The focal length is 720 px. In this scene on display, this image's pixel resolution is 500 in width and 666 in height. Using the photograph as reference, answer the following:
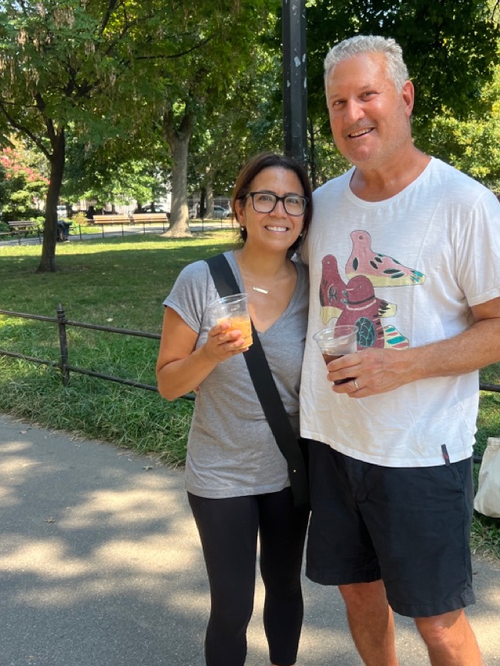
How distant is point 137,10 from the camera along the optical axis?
15391 mm

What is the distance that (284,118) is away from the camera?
375cm

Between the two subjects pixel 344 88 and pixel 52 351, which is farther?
pixel 52 351

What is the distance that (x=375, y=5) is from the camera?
11588 mm

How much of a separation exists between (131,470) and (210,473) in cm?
306

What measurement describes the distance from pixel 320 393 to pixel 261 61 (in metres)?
24.6

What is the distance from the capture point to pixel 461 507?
195 cm

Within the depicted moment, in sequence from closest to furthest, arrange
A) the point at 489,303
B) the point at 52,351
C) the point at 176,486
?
the point at 489,303, the point at 176,486, the point at 52,351

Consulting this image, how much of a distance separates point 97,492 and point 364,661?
277 cm

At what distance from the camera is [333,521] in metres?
2.14

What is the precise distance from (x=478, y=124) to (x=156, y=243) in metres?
16.8

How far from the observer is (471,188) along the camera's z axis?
1.83 metres

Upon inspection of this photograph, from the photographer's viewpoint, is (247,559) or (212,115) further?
(212,115)

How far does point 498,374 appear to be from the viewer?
678cm

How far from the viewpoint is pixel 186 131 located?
95.3 ft

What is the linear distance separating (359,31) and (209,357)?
11079 millimetres

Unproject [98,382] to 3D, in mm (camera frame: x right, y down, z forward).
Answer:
(-1362, 443, 6601)

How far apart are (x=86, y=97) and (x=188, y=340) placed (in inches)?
581

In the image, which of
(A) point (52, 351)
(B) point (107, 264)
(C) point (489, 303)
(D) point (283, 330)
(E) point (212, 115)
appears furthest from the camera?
(E) point (212, 115)

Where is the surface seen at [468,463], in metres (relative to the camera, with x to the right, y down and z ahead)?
(0.61, 0.37, 1.98)

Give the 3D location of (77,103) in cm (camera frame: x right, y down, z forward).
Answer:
(-361, -482, 1529)

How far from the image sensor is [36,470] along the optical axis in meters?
5.18

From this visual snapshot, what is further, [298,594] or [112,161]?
[112,161]
